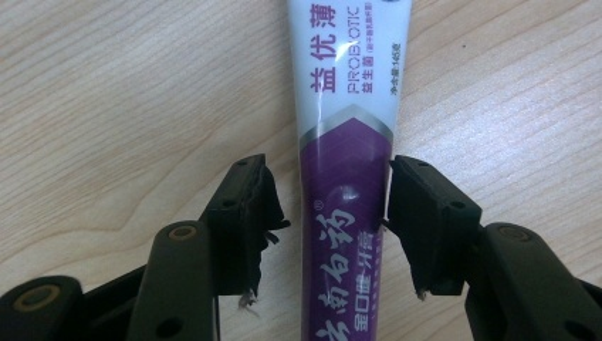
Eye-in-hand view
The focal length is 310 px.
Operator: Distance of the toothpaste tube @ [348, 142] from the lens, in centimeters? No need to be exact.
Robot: 10 cm
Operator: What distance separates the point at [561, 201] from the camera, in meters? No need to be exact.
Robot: 0.12 m
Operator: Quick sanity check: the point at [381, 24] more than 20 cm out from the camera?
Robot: no
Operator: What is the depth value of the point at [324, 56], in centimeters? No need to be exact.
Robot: 10 cm
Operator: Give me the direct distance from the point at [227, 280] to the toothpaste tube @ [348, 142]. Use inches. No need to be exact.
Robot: 2 in
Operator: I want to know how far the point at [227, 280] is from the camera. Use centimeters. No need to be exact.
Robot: 8 cm
